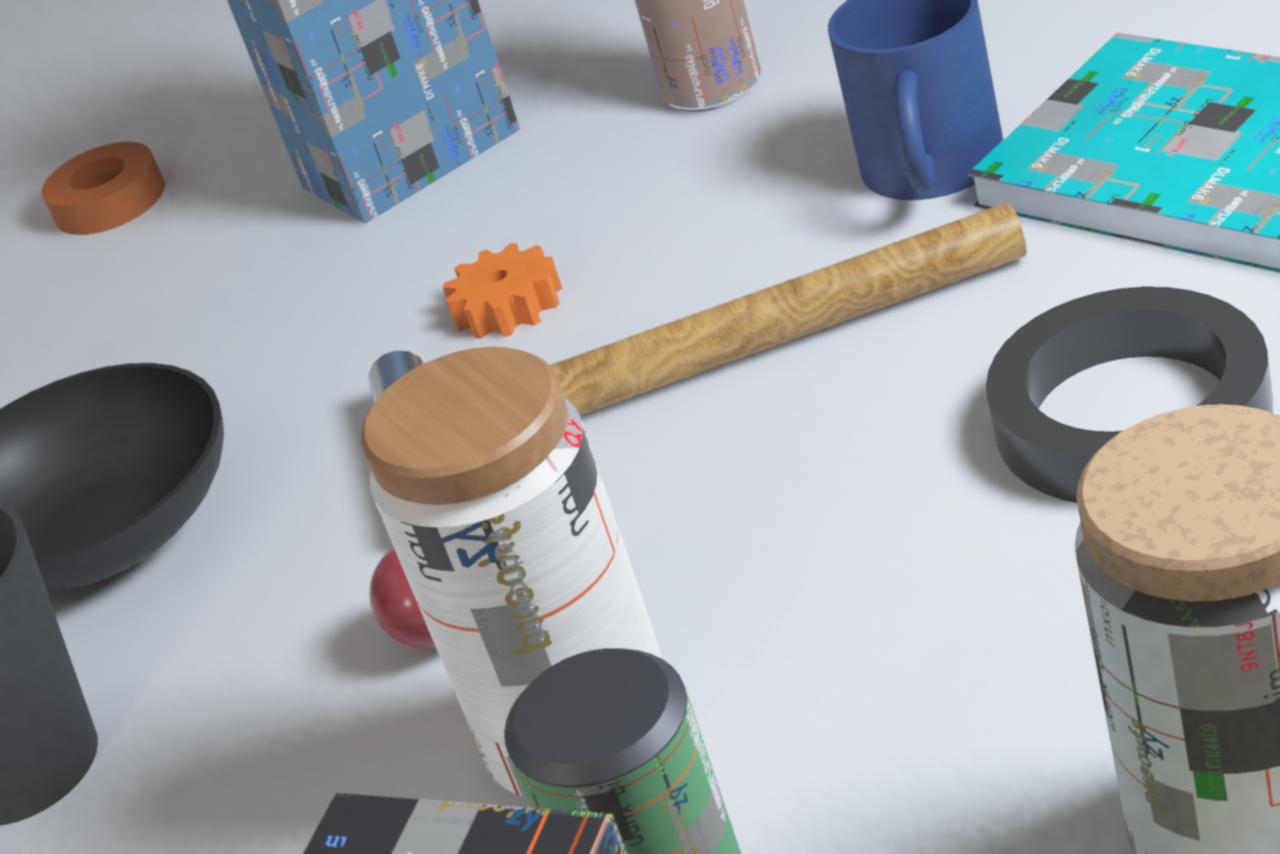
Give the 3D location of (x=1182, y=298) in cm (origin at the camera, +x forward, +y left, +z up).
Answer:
(89.8, -21.4, 5.1)

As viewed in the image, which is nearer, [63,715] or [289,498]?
[63,715]

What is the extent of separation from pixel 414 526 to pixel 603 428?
0.253 metres

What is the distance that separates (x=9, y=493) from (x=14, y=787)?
0.674ft

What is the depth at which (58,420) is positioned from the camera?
1.038 meters

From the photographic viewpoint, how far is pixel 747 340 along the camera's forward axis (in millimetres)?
968

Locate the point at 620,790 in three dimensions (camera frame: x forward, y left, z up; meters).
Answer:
(0.620, 0.005, -0.099)

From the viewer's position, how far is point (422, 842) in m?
0.532

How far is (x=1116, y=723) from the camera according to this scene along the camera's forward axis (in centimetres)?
66.6

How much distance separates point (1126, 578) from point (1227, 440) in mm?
53

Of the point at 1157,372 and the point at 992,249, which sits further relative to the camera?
the point at 992,249

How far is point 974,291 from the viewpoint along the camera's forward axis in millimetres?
979

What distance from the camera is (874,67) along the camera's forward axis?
1.009 meters

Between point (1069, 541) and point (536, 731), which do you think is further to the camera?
point (1069, 541)

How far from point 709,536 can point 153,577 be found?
0.805 ft

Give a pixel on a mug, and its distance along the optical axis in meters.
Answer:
(915, 93), 0.992 meters

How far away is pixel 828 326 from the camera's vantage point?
0.979m

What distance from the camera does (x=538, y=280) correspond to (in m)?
1.044
